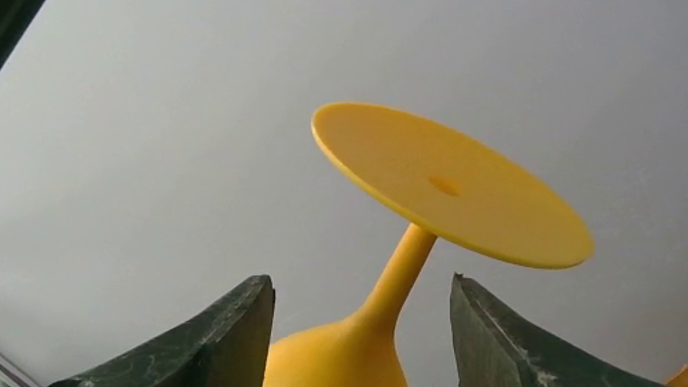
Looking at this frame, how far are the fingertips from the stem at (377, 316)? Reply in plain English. From the end effector fingertips to the stem at (377, 316) it is 0.9 centimeters.
